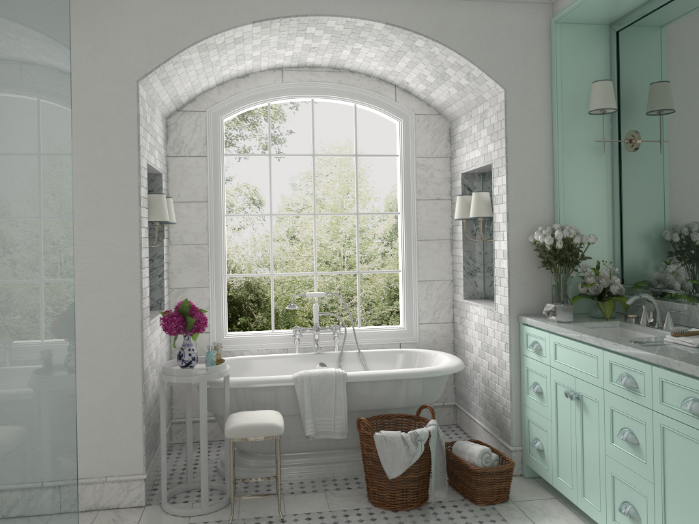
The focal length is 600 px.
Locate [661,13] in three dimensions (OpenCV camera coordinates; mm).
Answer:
(1971, -1408, 3825)

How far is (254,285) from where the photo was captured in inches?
403

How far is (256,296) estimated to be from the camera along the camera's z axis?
10.3 meters

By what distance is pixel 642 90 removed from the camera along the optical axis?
4018mm

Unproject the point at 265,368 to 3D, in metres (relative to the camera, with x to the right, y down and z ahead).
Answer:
(-0.68, 1.08, 4.92)

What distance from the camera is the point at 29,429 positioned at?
2150 mm

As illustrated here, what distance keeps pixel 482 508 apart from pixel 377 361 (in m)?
1.56

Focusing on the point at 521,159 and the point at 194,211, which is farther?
the point at 194,211

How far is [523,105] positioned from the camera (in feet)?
14.2

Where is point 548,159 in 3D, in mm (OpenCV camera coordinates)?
(1429, -550, 4343)

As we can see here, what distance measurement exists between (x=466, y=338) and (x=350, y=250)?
547 centimetres

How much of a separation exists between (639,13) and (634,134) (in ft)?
2.59

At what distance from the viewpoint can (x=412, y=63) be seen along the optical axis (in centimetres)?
477

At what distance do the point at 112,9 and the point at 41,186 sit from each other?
2057 millimetres

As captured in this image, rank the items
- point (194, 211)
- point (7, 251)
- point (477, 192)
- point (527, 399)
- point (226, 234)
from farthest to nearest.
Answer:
point (226, 234) > point (194, 211) > point (477, 192) > point (527, 399) > point (7, 251)

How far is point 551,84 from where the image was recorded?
4.35 meters

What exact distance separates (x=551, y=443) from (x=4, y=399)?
3.17 m

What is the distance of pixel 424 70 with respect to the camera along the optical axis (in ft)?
15.8

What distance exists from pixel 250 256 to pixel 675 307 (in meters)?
7.49

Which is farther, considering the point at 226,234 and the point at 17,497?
the point at 226,234

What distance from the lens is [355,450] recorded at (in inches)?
176

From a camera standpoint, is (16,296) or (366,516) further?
(366,516)

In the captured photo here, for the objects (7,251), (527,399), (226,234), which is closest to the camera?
(7,251)
